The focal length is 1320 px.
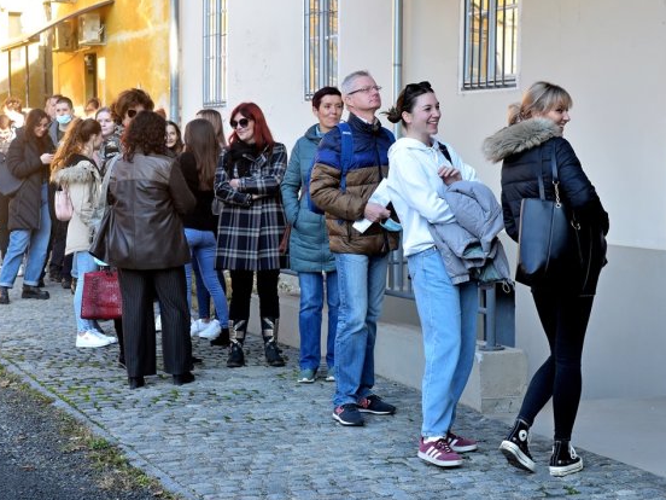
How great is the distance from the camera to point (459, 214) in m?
6.07

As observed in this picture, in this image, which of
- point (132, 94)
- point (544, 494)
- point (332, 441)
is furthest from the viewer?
point (132, 94)

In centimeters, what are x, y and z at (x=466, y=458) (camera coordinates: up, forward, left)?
(-101, 642, -65)

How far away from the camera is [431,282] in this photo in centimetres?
618

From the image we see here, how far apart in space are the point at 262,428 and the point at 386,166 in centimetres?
156

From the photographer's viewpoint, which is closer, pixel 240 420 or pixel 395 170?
pixel 395 170

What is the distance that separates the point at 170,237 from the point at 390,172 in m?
2.33

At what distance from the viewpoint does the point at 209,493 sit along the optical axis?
19.1 feet

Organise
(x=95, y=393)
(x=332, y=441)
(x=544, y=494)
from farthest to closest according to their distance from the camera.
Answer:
(x=95, y=393) → (x=332, y=441) → (x=544, y=494)

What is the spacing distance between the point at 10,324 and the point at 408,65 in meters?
4.28

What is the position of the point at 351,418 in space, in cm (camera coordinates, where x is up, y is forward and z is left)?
(-91, 712, -10)

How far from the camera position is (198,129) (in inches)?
356

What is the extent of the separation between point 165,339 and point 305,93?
6947 millimetres

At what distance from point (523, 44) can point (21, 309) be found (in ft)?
16.8

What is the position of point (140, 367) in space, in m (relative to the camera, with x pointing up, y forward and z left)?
(-0.74, 8.28, 1.20)

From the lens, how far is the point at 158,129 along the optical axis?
8217mm

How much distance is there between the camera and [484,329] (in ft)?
25.4

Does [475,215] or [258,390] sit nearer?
[475,215]

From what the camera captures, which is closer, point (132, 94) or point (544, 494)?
point (544, 494)

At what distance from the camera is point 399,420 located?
7.30 metres

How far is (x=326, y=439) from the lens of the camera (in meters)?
6.85

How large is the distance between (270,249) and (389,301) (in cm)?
177

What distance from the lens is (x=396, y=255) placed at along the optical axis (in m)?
8.85
